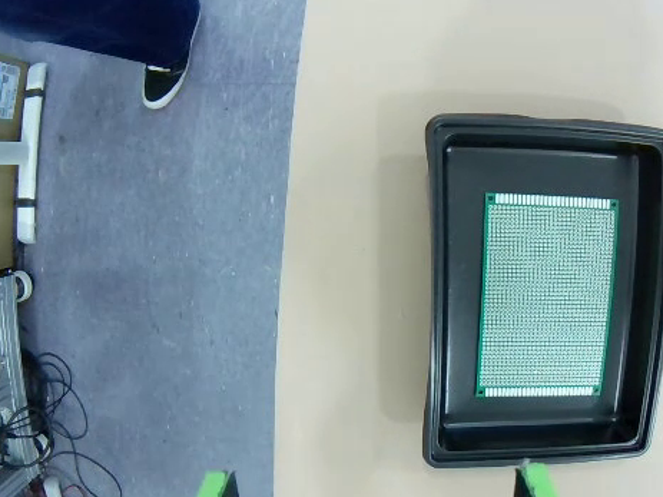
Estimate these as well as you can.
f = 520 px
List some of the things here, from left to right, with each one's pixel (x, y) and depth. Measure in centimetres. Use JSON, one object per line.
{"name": "white pipe", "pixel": [36, 73], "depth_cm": 103.3}
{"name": "black shoe", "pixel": [162, 85], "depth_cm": 106.3}
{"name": "green perforated circuit board", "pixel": [549, 262], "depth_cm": 28.1}

